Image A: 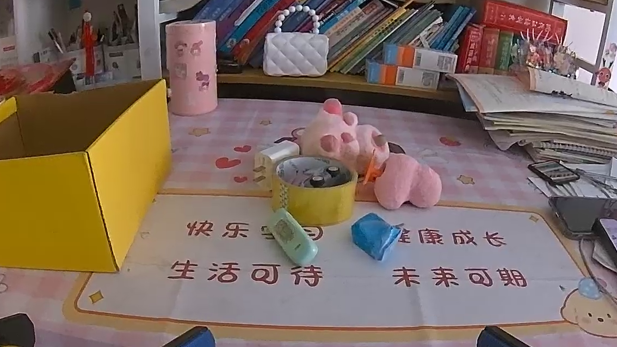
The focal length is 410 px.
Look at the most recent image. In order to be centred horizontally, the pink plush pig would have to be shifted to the left.
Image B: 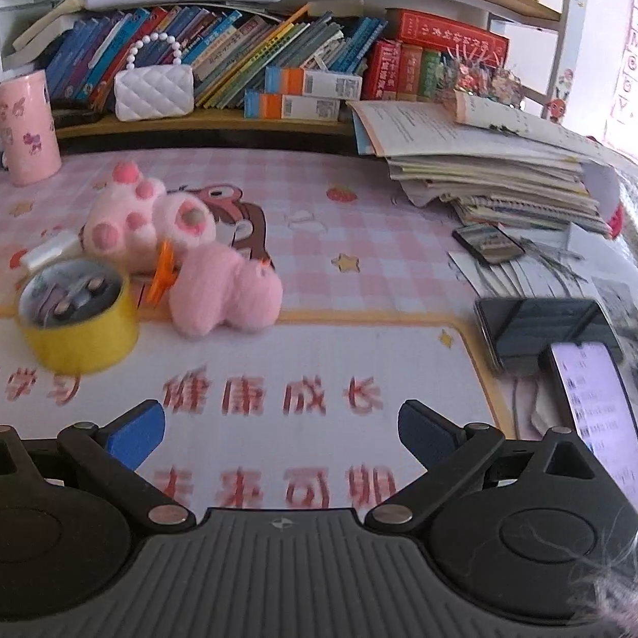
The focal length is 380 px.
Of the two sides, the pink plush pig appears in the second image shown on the left.
